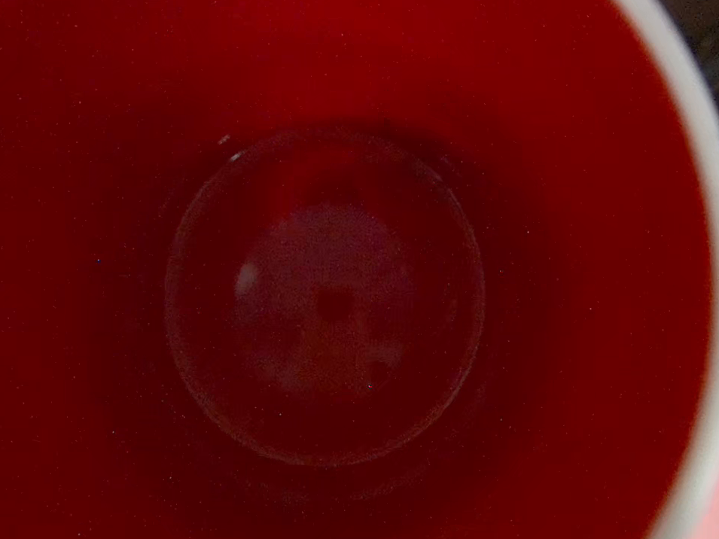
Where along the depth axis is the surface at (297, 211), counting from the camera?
around 4.9 inches
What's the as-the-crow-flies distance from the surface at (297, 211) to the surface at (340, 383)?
around 1.6 inches
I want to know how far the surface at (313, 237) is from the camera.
around 4.9 inches
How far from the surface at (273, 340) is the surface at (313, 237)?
around 1.0 inches
